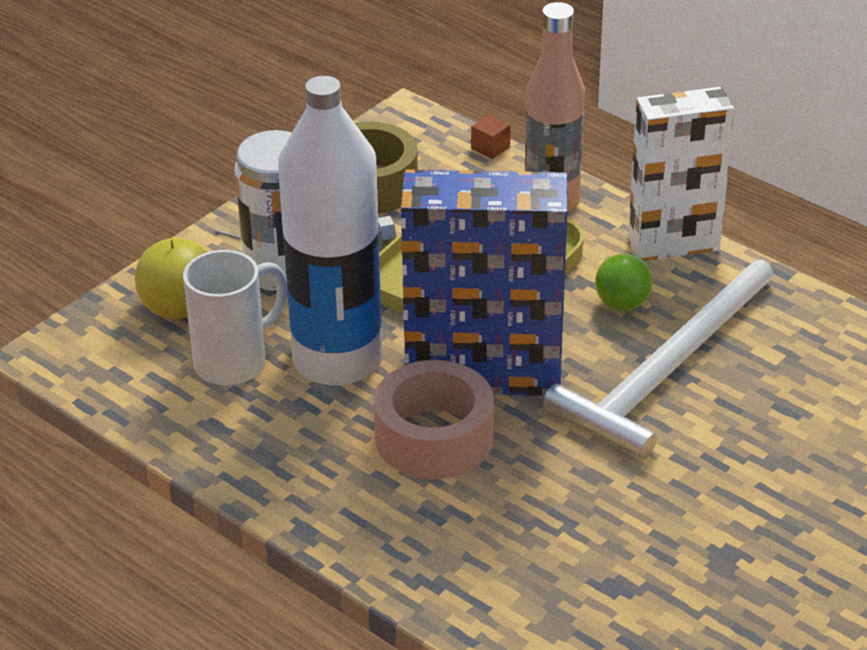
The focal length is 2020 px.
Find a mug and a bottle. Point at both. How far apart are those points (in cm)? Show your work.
Mug: pixel (229, 315), depth ~ 187.9 cm
Bottle: pixel (556, 105), depth ~ 204.9 cm
Difference across the image ~ 38.0 cm
Depth difference = 204.9 - 187.9 = 17.0 cm
Straight-line distance = sqrt(difference across the image**2 + depth difference**2) = sqrt(38.0**2 + 17.0**2) = 41.6 cm
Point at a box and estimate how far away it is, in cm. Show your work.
Pixel: (486, 273)
Edge pixels: (403, 281), (564, 284)
Size in pixels = sqrt((564 - 403)**2 + (284 - 281)**2) = 161 px
Physical size ~ 14.6 cm
Distance from the camera = focal length * physical size / size in pixels = 2020 * 14.6 / 161 = 183.2 cm
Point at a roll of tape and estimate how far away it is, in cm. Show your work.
Pixel: (433, 443)
Edge pixels: (374, 419), (493, 419)
Size in pixels = 493 - 374 = 119 px
Physical size ~ 10.7 cm
Distance from the camera = focal length * physical size / size in pixels = 2020 * 10.7 / 119 = 181.6 cm
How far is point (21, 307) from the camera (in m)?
3.499
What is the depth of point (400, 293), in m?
2.034
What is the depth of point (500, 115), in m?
3.940
